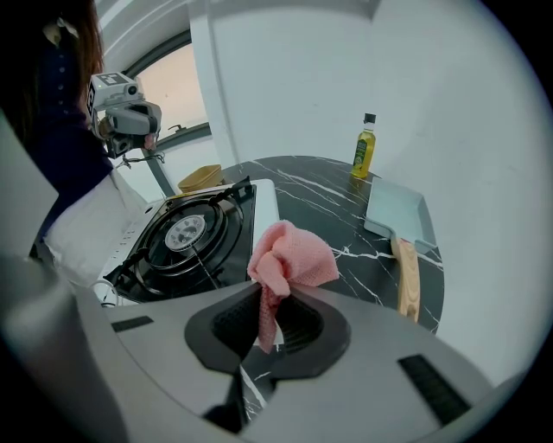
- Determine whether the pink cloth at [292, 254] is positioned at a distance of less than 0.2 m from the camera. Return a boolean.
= true
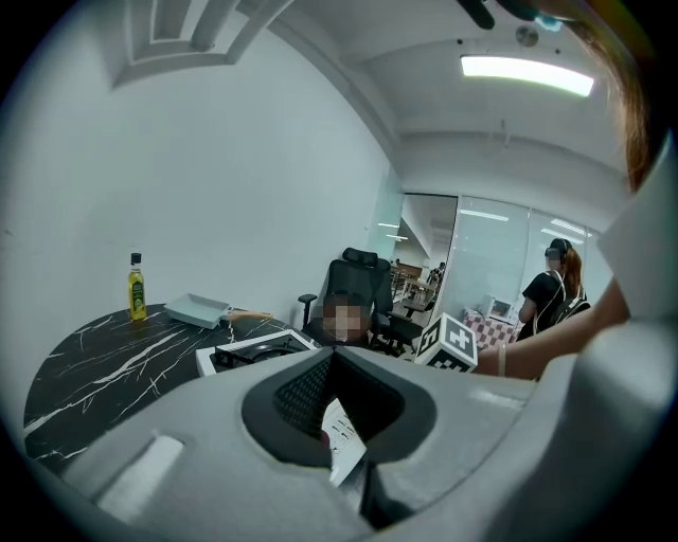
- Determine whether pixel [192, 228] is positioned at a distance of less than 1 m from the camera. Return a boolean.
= true
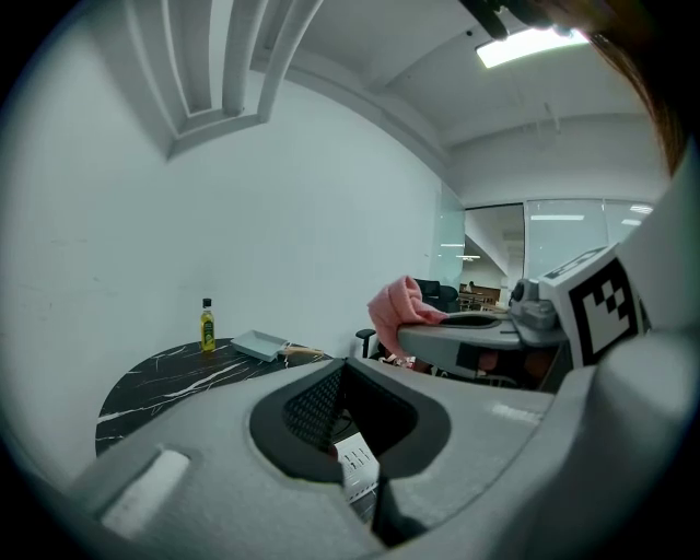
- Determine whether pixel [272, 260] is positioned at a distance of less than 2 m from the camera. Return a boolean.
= true
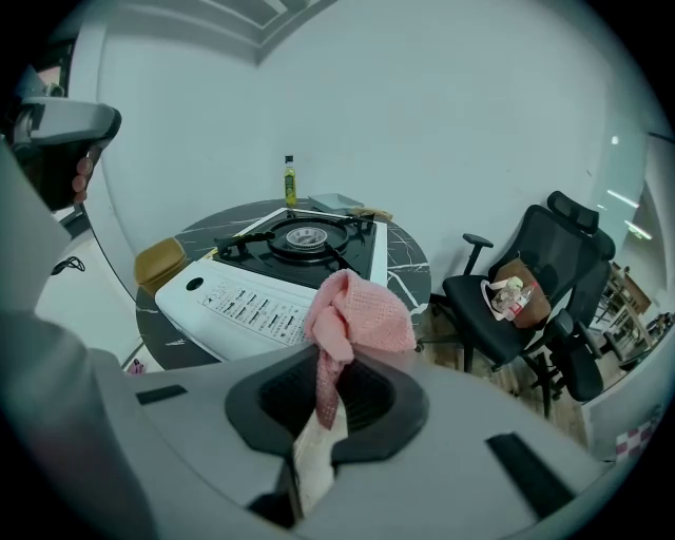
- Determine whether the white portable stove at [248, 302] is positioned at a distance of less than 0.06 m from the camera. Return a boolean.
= false
